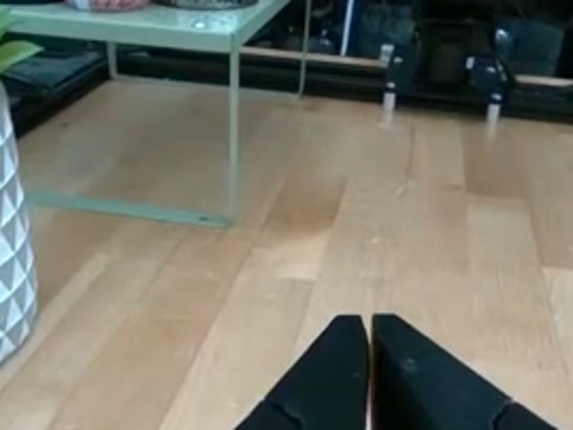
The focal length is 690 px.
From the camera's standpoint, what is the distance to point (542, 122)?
0.691 meters

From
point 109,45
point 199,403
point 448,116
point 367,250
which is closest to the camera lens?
point 199,403

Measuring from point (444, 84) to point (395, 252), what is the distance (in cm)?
31.9

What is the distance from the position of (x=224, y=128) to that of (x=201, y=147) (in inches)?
1.89

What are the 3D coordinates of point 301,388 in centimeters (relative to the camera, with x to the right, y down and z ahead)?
(0.2, 2.0, 7.7)

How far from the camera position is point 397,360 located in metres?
0.086

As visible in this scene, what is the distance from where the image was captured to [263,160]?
577 millimetres

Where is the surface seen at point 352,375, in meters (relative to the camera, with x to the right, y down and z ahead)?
(0.008, 0.019, 0.081)

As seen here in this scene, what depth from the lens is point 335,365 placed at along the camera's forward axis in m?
0.084

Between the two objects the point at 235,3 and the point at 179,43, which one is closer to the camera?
the point at 179,43

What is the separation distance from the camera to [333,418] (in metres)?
0.069

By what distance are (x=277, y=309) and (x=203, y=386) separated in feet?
0.242

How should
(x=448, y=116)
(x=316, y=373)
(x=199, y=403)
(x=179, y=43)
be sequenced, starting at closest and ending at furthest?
(x=316, y=373)
(x=199, y=403)
(x=179, y=43)
(x=448, y=116)

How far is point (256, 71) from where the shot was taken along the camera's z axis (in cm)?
75.9

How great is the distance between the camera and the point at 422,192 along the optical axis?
534 mm

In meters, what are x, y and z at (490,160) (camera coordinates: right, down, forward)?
(0.178, -0.047, 0.599)

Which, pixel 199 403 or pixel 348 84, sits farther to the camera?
pixel 348 84

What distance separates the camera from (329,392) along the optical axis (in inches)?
2.98

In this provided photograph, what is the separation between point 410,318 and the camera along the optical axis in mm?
382

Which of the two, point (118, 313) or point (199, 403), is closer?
point (199, 403)

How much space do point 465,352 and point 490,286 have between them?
0.073 metres

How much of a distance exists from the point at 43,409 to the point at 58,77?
0.461 m

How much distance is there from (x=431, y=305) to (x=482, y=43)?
1.284ft
